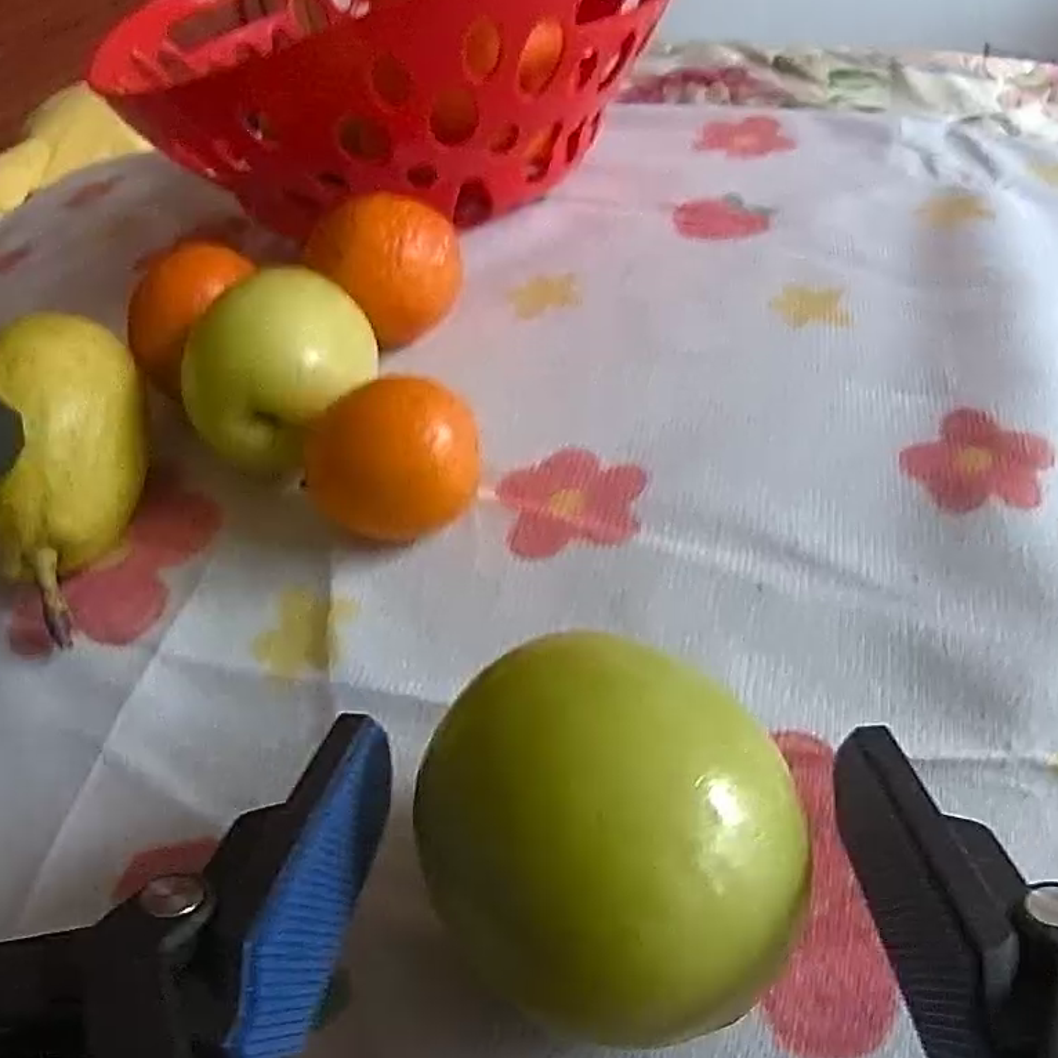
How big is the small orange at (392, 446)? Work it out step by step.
Actual size: about 3.4 cm
Edges: (392, 376), (392, 542)
Apparent size = 542 - 376 = 166 px
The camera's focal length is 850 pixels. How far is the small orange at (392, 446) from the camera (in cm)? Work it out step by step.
Depth = focal length * actual size / apparent size = 850 * 3.4 / 166 = 17.4 cm
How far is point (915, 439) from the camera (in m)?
0.188
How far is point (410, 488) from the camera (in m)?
0.165
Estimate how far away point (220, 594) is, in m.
0.176
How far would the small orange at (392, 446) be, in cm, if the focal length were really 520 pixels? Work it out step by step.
Depth = focal length * actual size / apparent size = 520 * 3.4 / 166 = 10.7 cm
